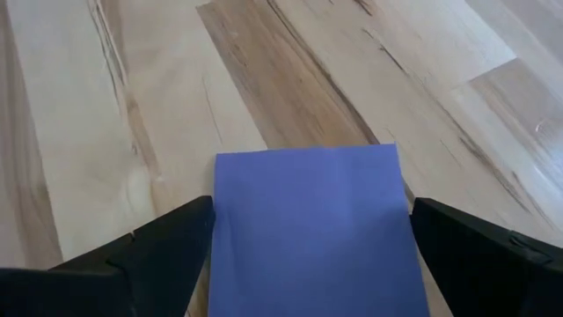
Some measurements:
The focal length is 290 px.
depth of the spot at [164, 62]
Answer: 13.7 cm
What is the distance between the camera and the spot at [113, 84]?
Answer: 13.3 cm
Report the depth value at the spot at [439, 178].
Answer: 11.8 cm
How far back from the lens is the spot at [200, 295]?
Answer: 10.2 cm
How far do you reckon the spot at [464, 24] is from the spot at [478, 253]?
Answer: 12.5 cm
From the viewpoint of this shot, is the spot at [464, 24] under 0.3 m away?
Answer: Yes
